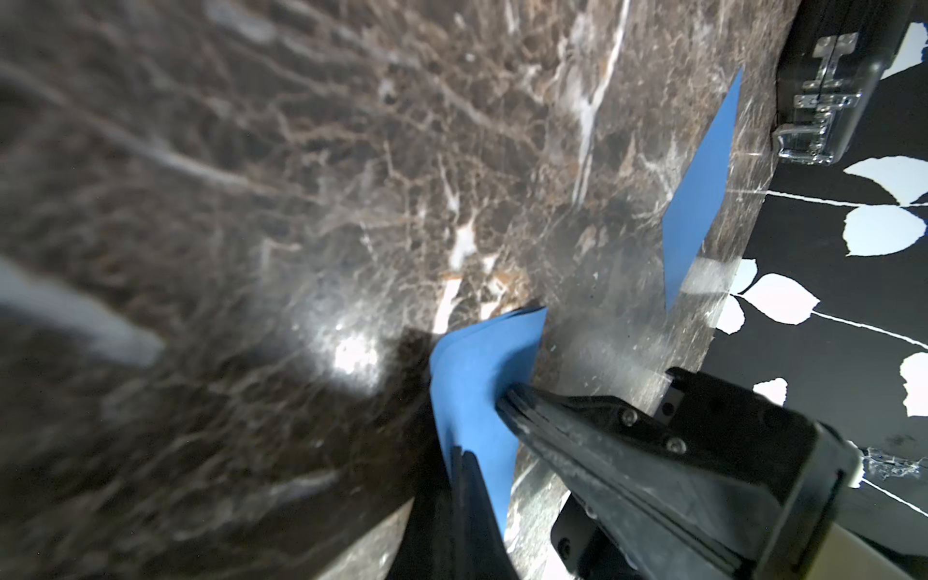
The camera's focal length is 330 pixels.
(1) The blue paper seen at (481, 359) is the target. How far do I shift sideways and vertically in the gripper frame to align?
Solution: Right: 0.7 centimeters, up: 2.7 centimeters
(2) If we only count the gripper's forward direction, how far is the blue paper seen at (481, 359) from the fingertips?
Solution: Around 1.2 centimeters
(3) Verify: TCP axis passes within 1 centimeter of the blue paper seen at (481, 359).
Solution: Nope
